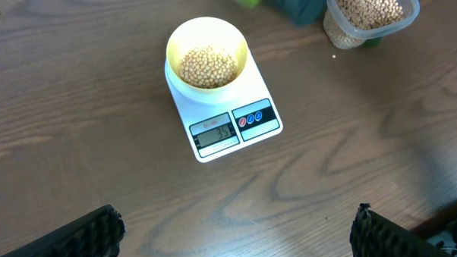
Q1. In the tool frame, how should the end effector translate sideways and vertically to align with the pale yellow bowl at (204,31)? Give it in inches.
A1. Left: 2.1in, up: 2.0in

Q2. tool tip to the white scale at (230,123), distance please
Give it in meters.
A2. 0.308m

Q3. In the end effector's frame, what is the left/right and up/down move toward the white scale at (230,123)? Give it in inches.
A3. Left: 0.6in, down: 3.3in

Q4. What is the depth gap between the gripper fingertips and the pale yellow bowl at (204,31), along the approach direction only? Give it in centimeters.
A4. 34.2cm

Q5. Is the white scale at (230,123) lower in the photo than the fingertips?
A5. No

